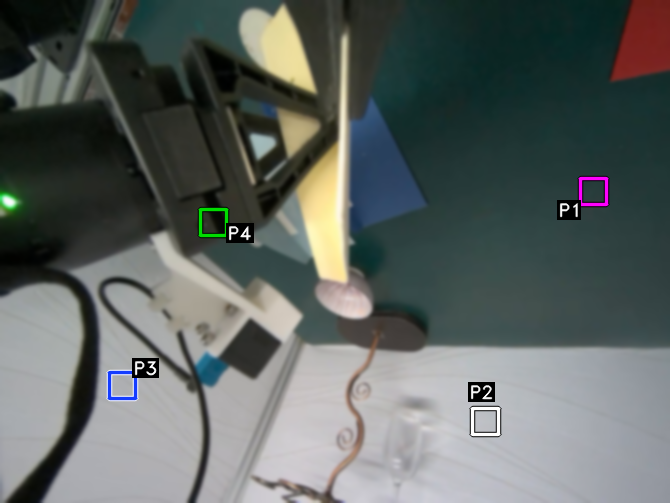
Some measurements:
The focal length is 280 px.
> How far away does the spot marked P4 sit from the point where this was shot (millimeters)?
It's roughly 134 mm from the lens.
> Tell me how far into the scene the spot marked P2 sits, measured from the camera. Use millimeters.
The camera is 494 mm from the spot marked P2.
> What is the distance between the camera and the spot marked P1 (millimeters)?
The camera is 293 mm from the spot marked P1.
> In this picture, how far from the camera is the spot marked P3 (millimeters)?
It's 568 mm away.
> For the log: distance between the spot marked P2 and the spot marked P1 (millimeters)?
Approximately 402 mm.
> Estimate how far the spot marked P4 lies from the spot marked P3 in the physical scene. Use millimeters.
The distance is about 628 mm.
